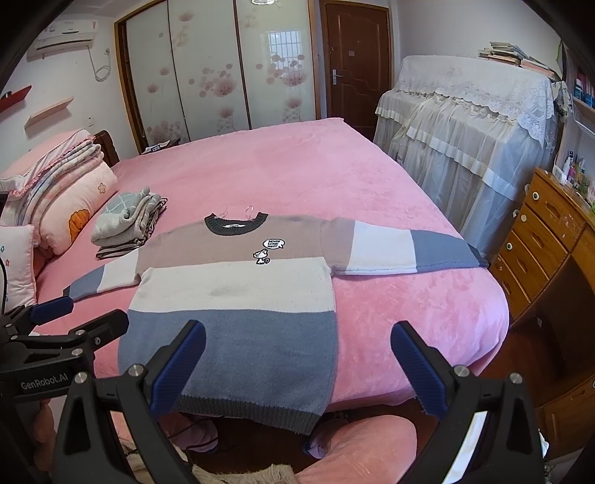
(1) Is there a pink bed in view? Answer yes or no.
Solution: Yes
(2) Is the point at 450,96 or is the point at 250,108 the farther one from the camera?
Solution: Looks like the point at 250,108.
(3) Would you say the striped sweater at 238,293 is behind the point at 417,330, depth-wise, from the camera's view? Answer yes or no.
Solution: Yes
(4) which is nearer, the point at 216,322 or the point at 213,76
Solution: It looks like the point at 216,322 is nearer.
